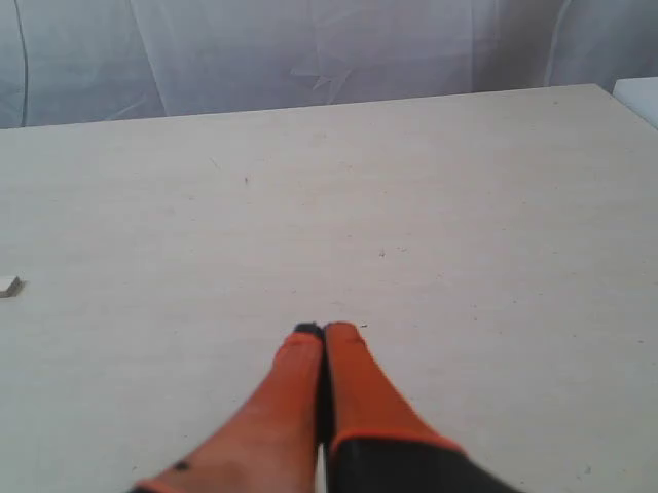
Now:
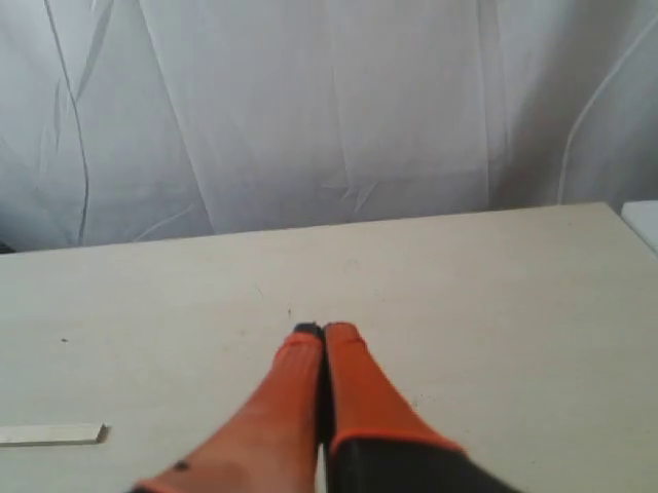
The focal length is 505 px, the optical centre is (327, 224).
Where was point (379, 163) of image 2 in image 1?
[354, 45]
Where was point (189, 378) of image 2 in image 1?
[127, 236]
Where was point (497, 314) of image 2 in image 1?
[479, 176]
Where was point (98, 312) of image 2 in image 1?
[27, 182]
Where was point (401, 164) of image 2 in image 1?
[378, 47]
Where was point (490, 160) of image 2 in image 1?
[476, 44]
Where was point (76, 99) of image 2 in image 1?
out of view
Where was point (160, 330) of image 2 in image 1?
[98, 196]
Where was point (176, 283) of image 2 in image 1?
[120, 157]
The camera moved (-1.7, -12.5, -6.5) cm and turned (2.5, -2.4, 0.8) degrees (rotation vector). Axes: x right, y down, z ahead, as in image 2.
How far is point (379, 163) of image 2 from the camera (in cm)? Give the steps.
Match in image 1: (354, 45)
Lens distortion: small
Corrected for the turn = (354, 45) rotated by (-2.5, 2.4, -0.8) degrees = (372, 68)
Shift in y = 68 - 163 = -95 px
Pixels from centre = 68 - 224 = -156 px
Depth = (focal length * move down - pixels from centre * move ahead) / shift = (505 * (-12.5) - (-156) * (-6.5)) / (-95) = (-6312.5 - 1014) / (-95) = -7326.5 / (-95) = 77.1 cm
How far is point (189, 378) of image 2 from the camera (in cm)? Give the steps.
Match in image 1: (127, 236)
Lens distortion: small
Corrected for the turn = (127, 236) rotated by (-2.5, 2.4, -0.8) degrees = (151, 260)
Shift in y = 260 - 378 = -118 px
Pixels from centre = 260 - 224 = 36 px
Depth = (focal length * move down - pixels from centre * move ahead) / shift = (505 * (-12.5) - 36 * (-6.5)) / (-118) = (-6312.5 - (-234)) / (-118) = -6078.5 / (-118) = 51.5 cm
